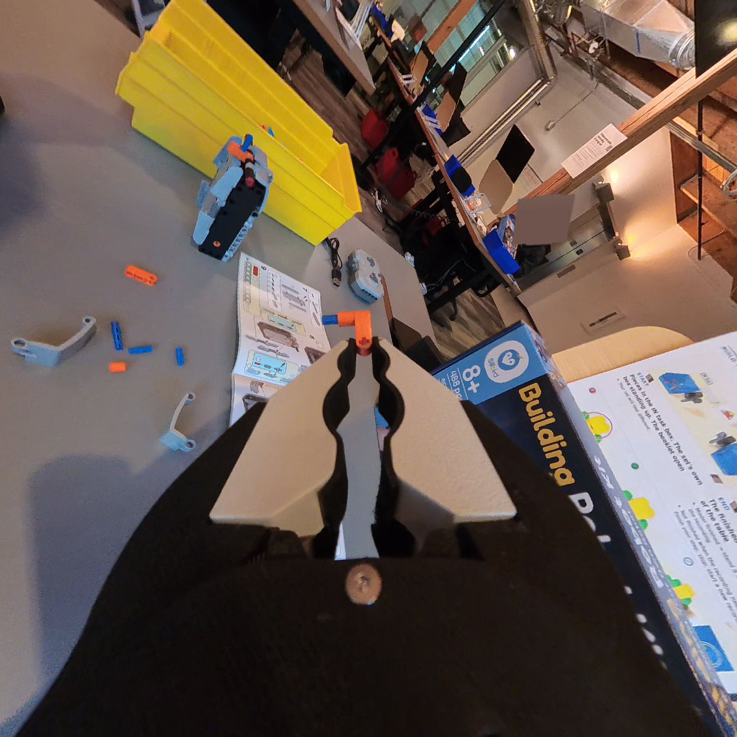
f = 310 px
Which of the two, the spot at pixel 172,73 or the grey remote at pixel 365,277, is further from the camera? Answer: The grey remote at pixel 365,277 is further away.
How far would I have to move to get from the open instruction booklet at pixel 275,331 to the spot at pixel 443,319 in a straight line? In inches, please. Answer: Close to 112.0 inches.
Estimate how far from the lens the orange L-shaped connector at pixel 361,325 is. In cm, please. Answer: Roughly 14.6 centimeters from the viewpoint.
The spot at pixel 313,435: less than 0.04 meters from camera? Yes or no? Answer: No
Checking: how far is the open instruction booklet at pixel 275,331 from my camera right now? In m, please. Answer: That's 0.358 meters.
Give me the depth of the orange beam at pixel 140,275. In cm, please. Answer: Looks like 27.7 centimeters.
